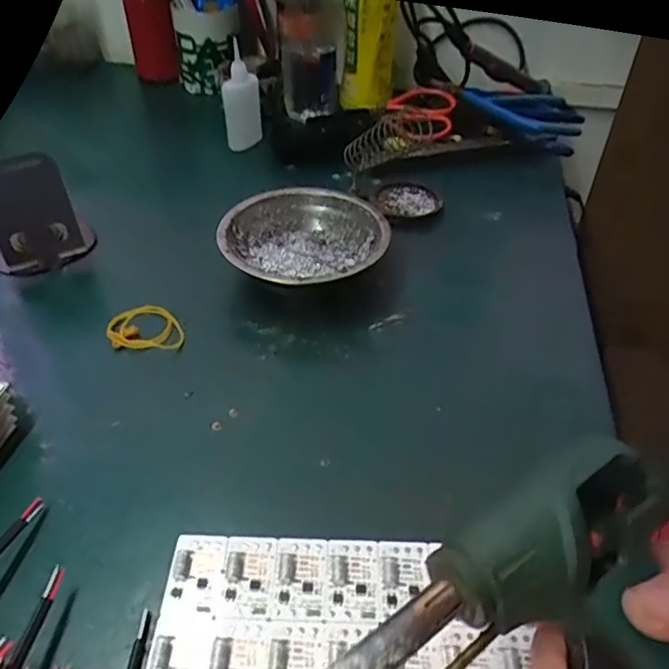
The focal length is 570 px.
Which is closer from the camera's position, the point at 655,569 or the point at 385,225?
the point at 655,569

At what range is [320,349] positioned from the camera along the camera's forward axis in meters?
0.394

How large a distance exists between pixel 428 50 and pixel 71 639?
636 millimetres

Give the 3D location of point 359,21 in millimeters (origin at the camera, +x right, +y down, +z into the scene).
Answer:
(26, -325, 587)

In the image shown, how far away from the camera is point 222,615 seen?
26.2 cm

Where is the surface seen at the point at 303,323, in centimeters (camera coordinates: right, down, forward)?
(-2.2, -0.8, 40.6)

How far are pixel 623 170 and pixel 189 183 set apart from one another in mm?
542

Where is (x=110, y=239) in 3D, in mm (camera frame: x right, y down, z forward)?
(-342, -145, 865)

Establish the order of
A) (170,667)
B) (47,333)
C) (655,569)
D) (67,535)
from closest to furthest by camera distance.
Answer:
(655,569) < (170,667) < (67,535) < (47,333)

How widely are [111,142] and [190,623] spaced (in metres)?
0.697

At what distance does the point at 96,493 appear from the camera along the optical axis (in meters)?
0.309

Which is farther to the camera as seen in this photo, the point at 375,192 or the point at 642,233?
the point at 642,233

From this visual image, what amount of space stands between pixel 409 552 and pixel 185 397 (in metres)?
0.167

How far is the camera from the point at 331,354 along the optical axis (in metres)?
0.391

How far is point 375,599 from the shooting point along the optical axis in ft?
0.883

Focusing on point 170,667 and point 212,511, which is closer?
point 170,667

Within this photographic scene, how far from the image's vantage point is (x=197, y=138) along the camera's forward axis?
2.412ft

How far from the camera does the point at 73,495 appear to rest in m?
0.307

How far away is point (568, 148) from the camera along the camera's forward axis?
501 millimetres

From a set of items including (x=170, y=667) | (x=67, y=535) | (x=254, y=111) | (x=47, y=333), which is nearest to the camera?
(x=170, y=667)

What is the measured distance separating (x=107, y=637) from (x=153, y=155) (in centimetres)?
66.3

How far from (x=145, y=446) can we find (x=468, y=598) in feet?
0.718

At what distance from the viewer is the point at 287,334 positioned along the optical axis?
40.1 centimetres
